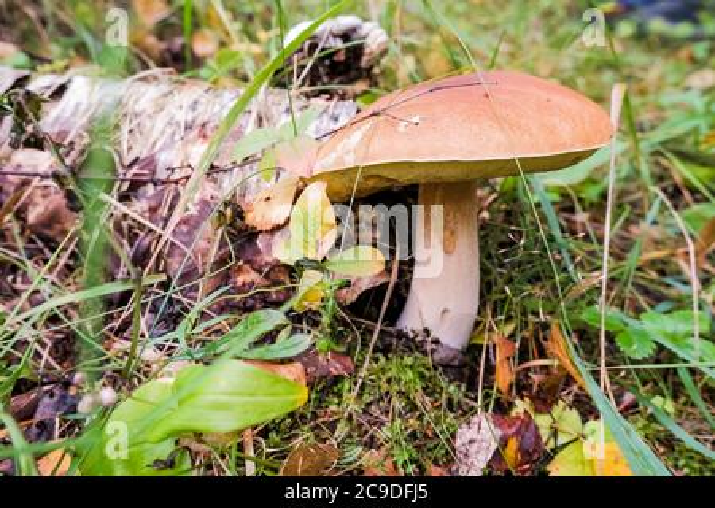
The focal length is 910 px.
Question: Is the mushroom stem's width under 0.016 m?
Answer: no

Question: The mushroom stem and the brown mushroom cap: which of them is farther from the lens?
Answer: the mushroom stem

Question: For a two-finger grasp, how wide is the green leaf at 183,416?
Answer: around 0.032 m

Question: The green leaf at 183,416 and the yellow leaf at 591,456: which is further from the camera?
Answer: the yellow leaf

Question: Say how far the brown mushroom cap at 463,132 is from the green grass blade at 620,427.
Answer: around 0.142 m

